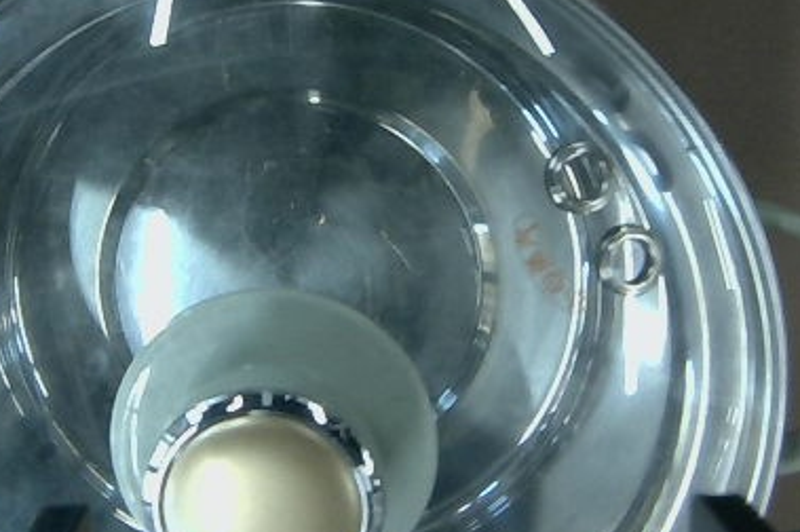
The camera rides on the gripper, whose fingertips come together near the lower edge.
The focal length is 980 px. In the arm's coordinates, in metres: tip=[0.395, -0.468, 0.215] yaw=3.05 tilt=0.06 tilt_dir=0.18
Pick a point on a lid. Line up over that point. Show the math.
Lid: at (252, 83)
Going straight down, the gripper lands at: (383, 444)
Offset right in the picture ≈ -0.037 m
Offset up in the picture ≈ 0.067 m
Picture right, in the arm's axes = (cos(yaw), sin(yaw)) = (cos(3.05), sin(3.05)) = (-0.996, 0.091)
Picture up, in the arm's axes = (-sin(yaw), cos(yaw)) = (-0.091, -0.996)
Move = offset right × picture right + offset up × picture up = -0.037 × (-0.996, 0.091) + 0.067 × (-0.091, -0.996) = (0.031, -0.070) m
New position = tip + move = (0.395, -0.468) + (0.031, -0.070) = (0.426, -0.538) m
Length of the move = √(0.031² + (-0.070)²) = 0.077 m
Already lined up (within 0.02 m)? 0.077 ≥ 0.02, so no
